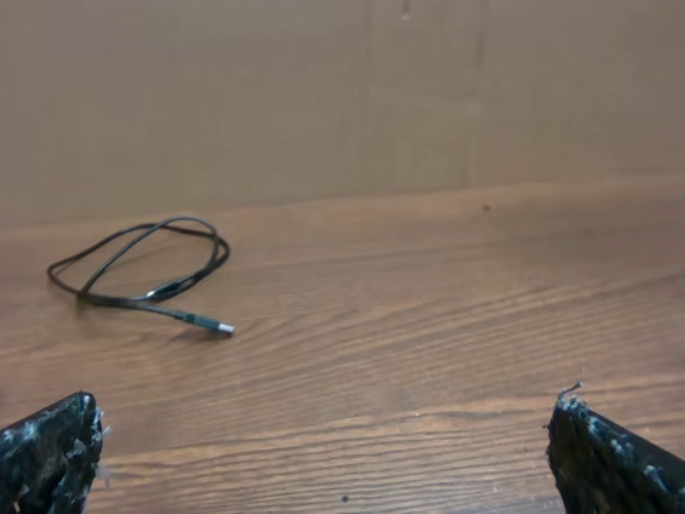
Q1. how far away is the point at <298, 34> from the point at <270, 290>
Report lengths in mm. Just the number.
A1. 304

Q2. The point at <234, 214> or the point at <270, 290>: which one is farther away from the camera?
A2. point at <234, 214>

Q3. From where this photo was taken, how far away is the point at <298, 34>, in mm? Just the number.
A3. 534

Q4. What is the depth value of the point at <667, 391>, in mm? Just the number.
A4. 325

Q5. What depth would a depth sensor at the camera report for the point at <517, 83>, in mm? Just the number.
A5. 609

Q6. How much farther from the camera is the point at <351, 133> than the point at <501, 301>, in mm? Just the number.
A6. 178

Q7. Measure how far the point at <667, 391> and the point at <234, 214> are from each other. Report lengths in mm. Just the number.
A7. 473

